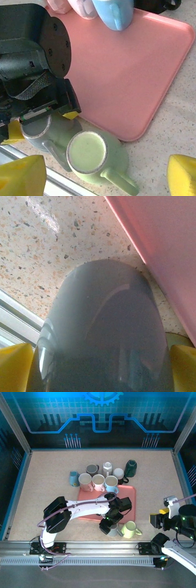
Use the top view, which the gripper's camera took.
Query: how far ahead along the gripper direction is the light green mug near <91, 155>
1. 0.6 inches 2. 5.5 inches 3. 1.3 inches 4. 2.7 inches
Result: 2
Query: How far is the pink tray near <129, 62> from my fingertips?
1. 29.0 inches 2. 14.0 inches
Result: 2
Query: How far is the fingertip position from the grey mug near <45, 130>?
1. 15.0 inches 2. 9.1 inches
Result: 2
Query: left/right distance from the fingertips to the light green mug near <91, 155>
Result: Left by 0.7 inches.
